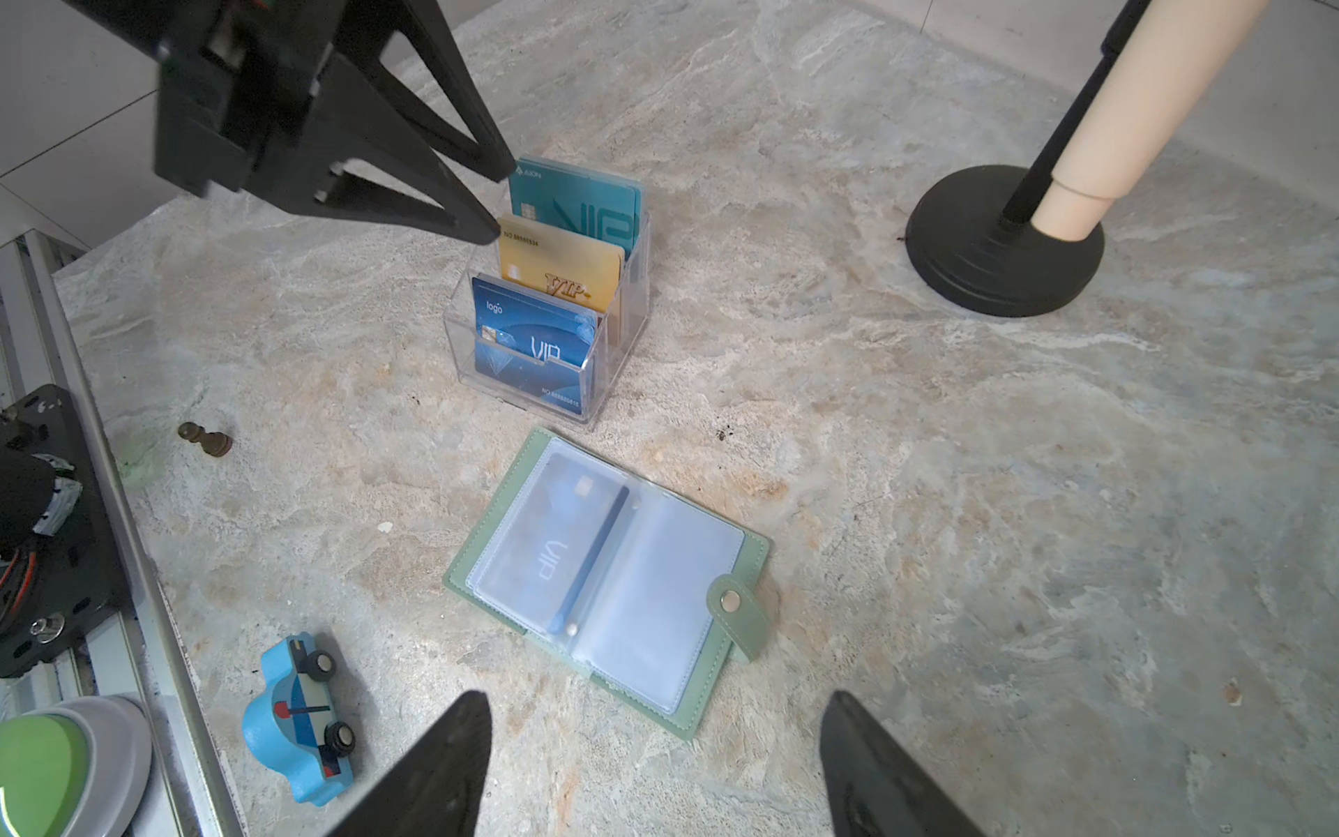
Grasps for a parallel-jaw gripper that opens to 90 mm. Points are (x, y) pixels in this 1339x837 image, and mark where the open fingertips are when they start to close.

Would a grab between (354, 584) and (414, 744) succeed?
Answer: No

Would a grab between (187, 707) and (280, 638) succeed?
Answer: No

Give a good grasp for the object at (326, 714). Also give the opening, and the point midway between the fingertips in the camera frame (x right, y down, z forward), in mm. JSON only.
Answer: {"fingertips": [[294, 629], [333, 809]], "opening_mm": 90, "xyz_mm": [-174, 127, 244]}

